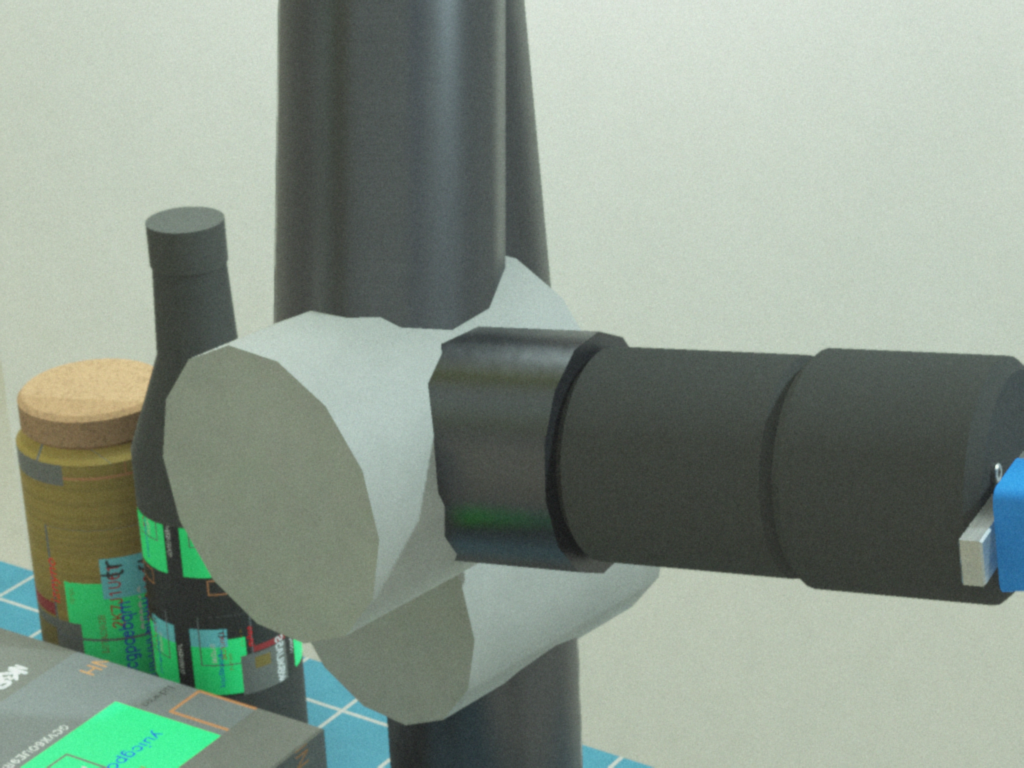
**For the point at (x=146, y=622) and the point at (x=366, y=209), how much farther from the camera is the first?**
32 centimetres behind.

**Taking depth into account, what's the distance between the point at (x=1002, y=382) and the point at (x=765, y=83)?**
Approximately 50 centimetres.

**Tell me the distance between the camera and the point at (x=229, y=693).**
Roughly 99 centimetres from the viewpoint.

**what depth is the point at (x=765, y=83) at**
Approximately 111 centimetres.

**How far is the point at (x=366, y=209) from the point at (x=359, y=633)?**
The distance is about 18 centimetres.

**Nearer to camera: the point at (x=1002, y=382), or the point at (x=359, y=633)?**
That's the point at (x=1002, y=382).

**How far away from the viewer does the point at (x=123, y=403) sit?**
The depth is 100 centimetres.

